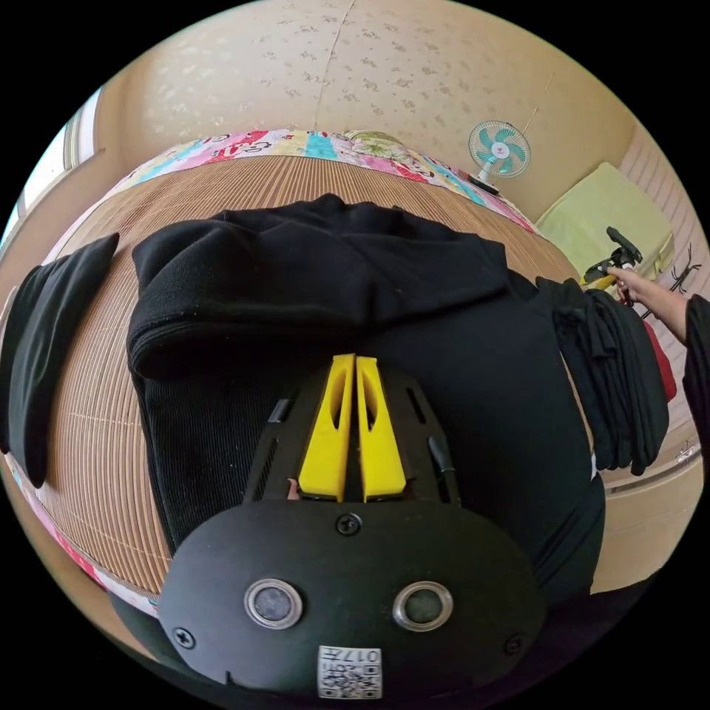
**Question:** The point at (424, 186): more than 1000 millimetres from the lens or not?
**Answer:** nope

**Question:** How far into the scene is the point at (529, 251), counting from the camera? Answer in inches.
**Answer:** 18.2 inches

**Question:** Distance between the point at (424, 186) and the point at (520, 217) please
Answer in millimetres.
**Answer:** 707 millimetres

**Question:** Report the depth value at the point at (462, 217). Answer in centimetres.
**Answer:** 41.5 centimetres

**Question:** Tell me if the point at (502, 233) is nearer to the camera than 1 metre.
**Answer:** yep

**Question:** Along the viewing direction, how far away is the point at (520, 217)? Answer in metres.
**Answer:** 0.713 metres

